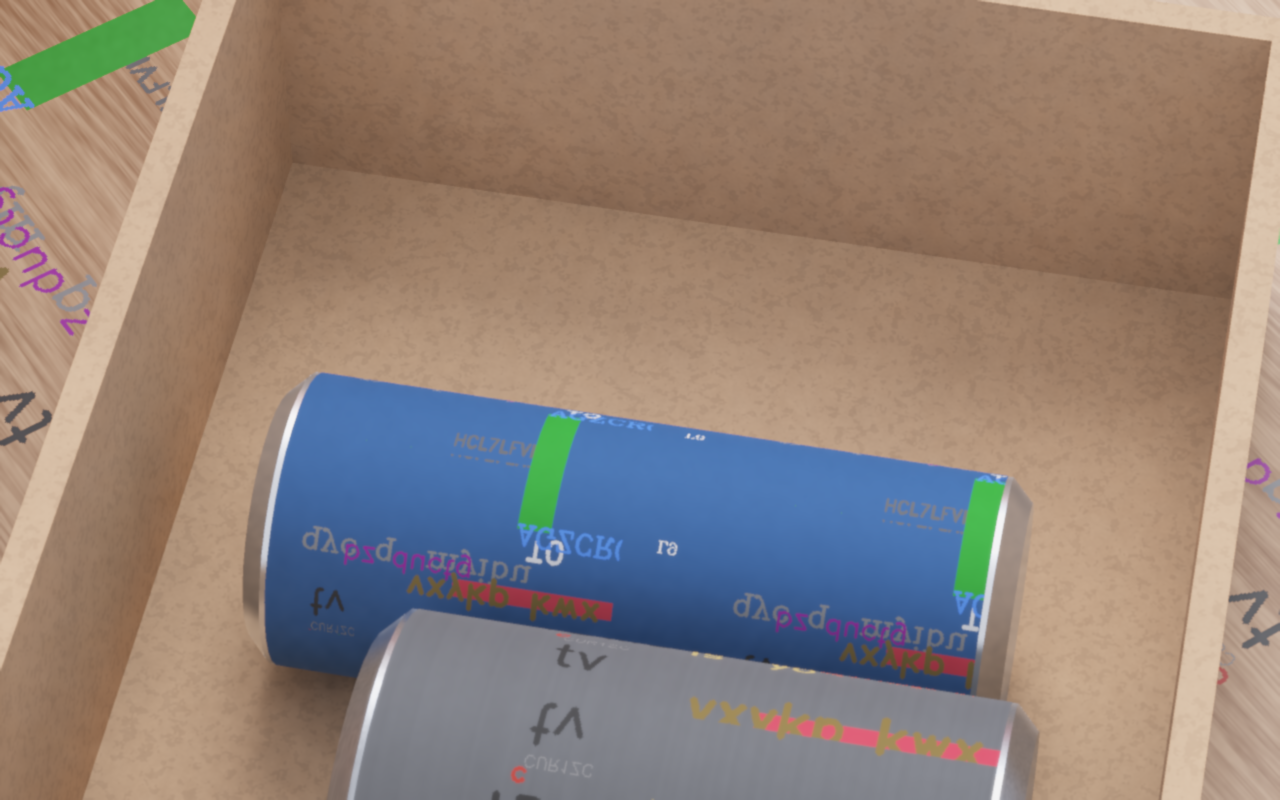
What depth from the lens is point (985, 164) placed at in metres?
0.864

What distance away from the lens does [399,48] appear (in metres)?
0.870

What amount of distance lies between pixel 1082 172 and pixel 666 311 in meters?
0.085

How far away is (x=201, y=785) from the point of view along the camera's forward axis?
806 millimetres

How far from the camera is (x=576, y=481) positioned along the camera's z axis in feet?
2.567

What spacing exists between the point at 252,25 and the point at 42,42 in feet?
0.310

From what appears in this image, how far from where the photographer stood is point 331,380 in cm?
80.3

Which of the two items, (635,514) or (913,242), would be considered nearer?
(635,514)

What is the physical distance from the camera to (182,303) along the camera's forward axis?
0.824 m

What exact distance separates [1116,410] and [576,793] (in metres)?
0.186

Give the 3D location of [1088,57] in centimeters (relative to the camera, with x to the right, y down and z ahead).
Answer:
(8.3, -6.3, 83.6)

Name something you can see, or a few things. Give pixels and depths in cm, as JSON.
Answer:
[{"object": "can", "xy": [624, 538], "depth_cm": 77.8}]

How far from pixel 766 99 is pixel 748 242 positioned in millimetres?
38

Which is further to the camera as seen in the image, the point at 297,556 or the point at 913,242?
the point at 913,242

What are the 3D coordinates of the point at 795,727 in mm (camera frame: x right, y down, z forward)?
(25, 53, 725)

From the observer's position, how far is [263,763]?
80.9cm

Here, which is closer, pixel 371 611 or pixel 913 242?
pixel 371 611

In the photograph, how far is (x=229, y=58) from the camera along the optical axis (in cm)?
83.2
